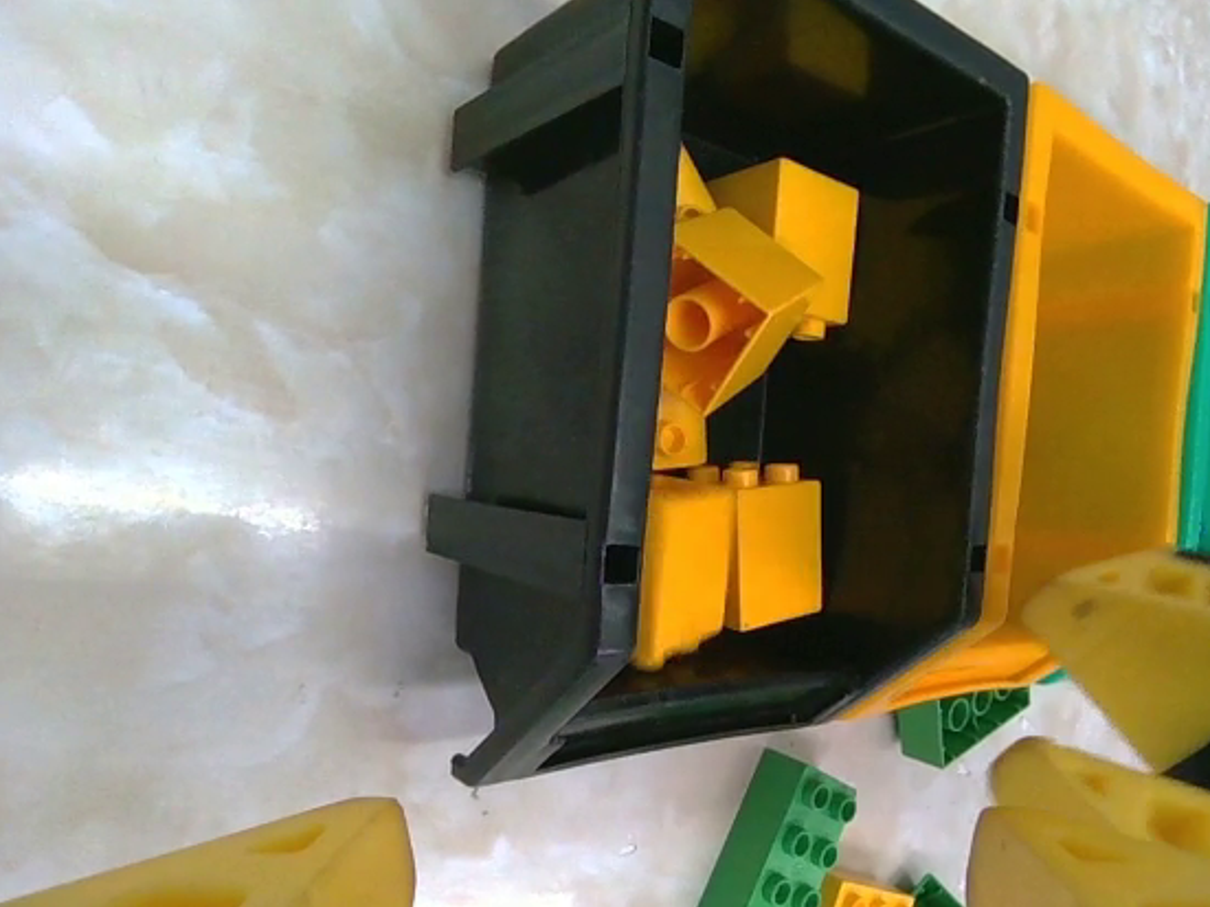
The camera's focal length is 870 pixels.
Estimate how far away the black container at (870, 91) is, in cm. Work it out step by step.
Real size ≈ 12.9 cm
Opposite edges: (475, 376), (992, 411)
Size in the image = √((992 - 475)² + (411 - 376)²) = 518 px
Distance from the camera = focal length × real size / size in the image = 870 × 12.9 / 518 = 21.7 cm
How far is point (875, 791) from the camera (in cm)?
33.6
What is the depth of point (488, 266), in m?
0.21
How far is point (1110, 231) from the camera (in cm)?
28.9
